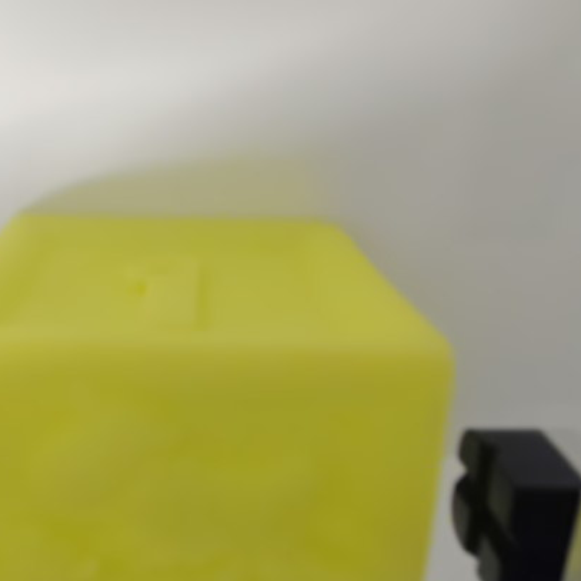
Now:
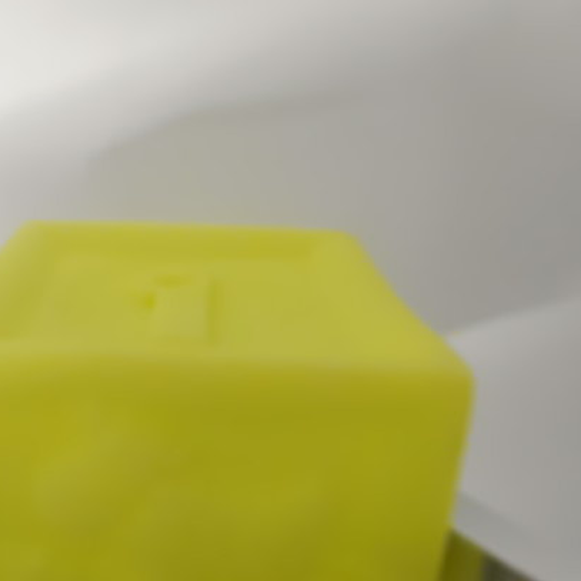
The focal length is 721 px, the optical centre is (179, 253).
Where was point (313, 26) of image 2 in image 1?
[360, 18]
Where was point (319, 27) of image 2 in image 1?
[368, 20]
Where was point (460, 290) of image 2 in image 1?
[549, 371]
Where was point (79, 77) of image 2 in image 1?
[37, 89]
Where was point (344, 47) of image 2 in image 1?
[403, 48]
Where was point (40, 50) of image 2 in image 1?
out of view
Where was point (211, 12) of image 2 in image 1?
out of view
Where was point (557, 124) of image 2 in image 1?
out of view
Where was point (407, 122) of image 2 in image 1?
[486, 149]
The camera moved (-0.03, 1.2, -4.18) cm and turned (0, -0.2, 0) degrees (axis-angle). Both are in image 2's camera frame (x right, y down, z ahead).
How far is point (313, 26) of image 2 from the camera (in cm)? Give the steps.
Match in image 1: (360, 18)
Lens distortion: small
With the camera's turn undone = (360, 18) rotated by (0, 0.2, 0) degrees = (363, 18)
Parallax in x = 363 − 313 = 50 px
Pixels from centre = 363 − 179 = 184 px
Depth = (focal length × move right − pixels from centre × move ahead) / parallax = (721 × (-0.03) − 184 × (-4.18)) / 50 = (-21.63 − (-769.12)) / 50 = 747.49 / 50 = 14.9 cm
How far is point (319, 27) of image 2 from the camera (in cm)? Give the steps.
Match in image 1: (368, 20)
Lens distortion: small
With the camera's turn undone = (368, 20) rotated by (0, 0.2, 0) degrees = (371, 20)
Parallax in x = 371 − 319 = 52 px
Pixels from centre = 371 − 179 = 192 px
Depth = (focal length × move right − pixels from centre × move ahead) / parallax = (721 × (-0.03) − 192 × (-4.18)) / 52 = (-21.63 − (-802.56)) / 52 = 780.93 / 52 = 15.0 cm
